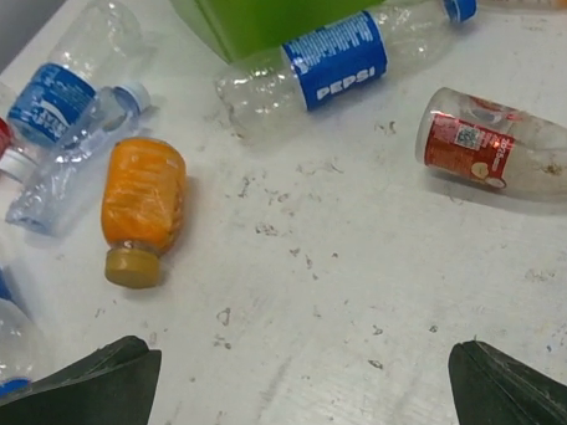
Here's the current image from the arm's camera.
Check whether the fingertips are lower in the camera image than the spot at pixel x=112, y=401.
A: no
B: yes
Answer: A
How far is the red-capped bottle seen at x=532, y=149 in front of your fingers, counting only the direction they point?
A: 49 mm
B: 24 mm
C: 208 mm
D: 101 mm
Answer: C
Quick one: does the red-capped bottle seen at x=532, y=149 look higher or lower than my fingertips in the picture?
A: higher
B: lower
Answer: A
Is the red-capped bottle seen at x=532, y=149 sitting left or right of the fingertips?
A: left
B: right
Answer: B
